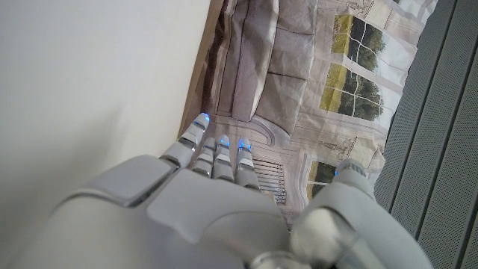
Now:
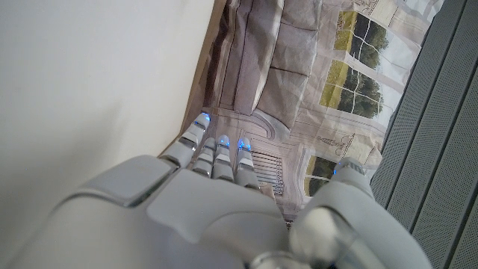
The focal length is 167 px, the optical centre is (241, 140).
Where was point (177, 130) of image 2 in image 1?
[173, 140]
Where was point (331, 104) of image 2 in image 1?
[332, 108]
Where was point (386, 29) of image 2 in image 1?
[382, 31]
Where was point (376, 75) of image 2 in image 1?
[375, 77]
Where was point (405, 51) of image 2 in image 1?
[402, 52]
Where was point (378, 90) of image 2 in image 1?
[377, 92]
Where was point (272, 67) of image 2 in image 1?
[269, 72]
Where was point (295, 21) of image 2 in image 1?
[291, 26]
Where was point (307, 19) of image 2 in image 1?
[303, 24]
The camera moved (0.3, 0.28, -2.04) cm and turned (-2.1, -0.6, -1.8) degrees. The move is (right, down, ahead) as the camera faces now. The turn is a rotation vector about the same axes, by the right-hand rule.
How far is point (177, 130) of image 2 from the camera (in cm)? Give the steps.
Match in image 1: (173, 140)
Lens distortion: small
Corrected for the turn = (173, 140) rotated by (2.1, 0.6, 1.8) degrees = (175, 132)
Parallax in x = 175 - 177 = -2 px, too small to triangulate
Estimated depth ~ 50.9 cm
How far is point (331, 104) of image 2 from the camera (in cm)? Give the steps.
Match in image 1: (332, 108)
Lens distortion: small
Corrected for the turn = (332, 108) rotated by (2.1, 0.6, 1.8) degrees = (336, 104)
Parallax in x = 336 - 331 = 5 px, too small to triangulate
Estimated depth ~ 59.7 cm
